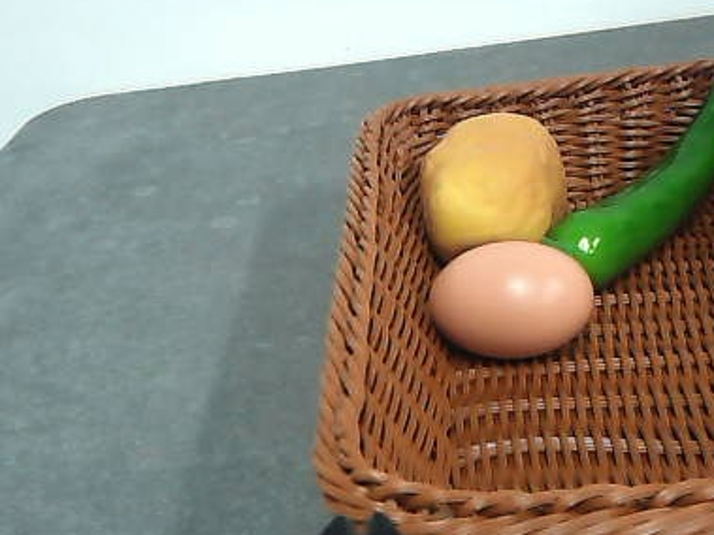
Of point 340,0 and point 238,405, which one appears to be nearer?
point 238,405

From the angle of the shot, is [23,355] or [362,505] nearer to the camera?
[362,505]

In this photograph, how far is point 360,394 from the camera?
23.7 cm

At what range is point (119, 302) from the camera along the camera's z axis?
1.382 ft

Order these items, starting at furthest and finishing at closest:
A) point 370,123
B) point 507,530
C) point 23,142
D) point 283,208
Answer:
1. point 23,142
2. point 283,208
3. point 370,123
4. point 507,530

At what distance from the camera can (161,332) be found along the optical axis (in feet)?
1.286

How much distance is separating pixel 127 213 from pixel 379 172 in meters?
0.207

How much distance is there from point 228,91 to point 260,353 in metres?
0.380

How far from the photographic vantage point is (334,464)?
214 mm

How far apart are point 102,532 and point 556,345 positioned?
6.80 inches

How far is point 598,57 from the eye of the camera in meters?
0.650

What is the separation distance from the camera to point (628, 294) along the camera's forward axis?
353mm

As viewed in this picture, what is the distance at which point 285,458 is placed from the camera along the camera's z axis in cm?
30.7

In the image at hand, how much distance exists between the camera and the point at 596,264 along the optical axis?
0.339 meters

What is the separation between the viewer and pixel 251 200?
508mm

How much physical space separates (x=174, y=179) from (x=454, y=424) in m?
0.316

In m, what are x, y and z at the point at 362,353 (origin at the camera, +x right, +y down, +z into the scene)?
(0.002, 0.025, 0.251)

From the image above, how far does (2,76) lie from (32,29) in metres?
0.049

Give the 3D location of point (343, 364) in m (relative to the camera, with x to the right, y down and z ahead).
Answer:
(-0.004, 0.028, 0.249)

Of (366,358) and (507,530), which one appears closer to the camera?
(507,530)

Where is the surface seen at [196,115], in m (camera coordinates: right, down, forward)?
(-0.121, -0.114, 0.658)

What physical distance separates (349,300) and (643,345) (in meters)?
0.120

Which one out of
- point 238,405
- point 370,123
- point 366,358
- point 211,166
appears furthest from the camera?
point 211,166
